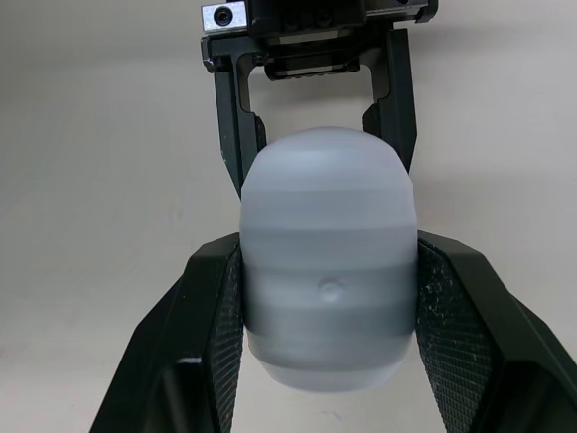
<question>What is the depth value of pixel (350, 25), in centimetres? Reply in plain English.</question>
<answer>Close to 11.9 centimetres.</answer>
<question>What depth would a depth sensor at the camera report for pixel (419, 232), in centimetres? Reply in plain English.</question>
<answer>Roughly 9.3 centimetres.</answer>
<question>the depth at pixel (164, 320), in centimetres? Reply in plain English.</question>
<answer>Its depth is about 6.4 centimetres.</answer>
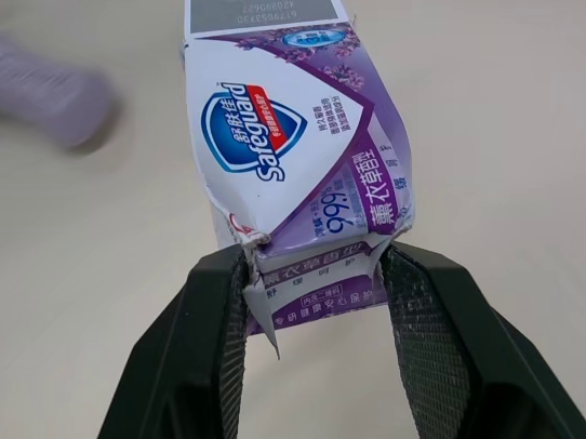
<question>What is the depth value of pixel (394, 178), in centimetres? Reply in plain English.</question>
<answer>Close to 9.9 centimetres.</answer>
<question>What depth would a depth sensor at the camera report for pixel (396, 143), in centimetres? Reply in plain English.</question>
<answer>Roughly 10.5 centimetres.</answer>
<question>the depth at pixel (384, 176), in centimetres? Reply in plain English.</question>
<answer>Its depth is about 9.9 centimetres.</answer>
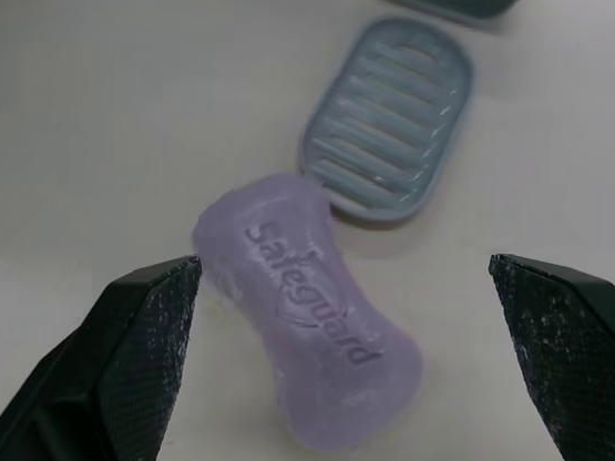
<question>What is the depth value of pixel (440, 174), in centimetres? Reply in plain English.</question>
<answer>Close to 16.0 centimetres.</answer>
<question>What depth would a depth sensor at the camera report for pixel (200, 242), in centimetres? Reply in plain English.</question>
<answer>Roughly 12.8 centimetres.</answer>
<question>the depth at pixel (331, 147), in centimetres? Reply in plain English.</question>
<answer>Its depth is about 15.6 centimetres.</answer>
